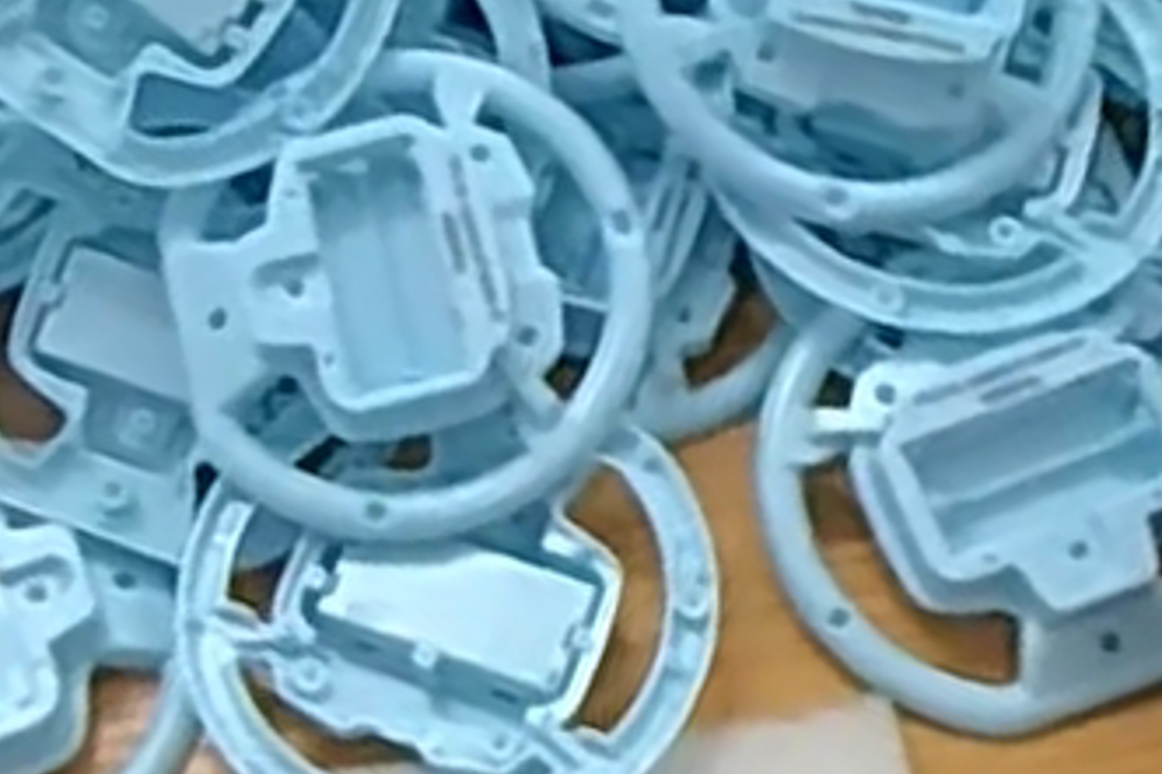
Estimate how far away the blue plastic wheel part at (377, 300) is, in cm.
46.3
